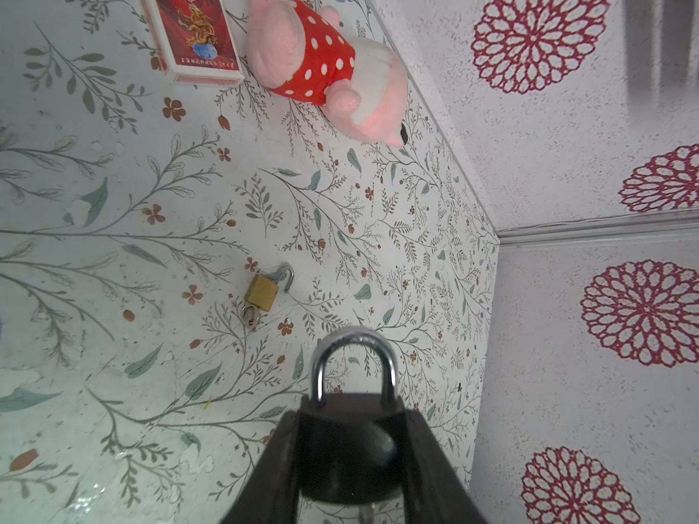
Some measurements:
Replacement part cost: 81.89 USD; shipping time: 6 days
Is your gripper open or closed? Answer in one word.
Closed
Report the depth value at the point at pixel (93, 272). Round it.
0.19 meters.
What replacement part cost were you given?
The replacement part cost is 81.89 USD.
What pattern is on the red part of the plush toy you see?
White polka dots
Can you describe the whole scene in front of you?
I'm looking at a pale surface printed with leafy branches and small flowers, with a small brass-colored padlock, a pink and white plush toy and a red and white box on it. A larger dark padlock with a silver shackle is at my gripper. Along the right is a light surface decorated with red lacy round designs.
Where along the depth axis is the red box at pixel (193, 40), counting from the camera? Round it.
0.22 meters.
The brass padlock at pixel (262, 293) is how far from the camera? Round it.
0.27 meters.
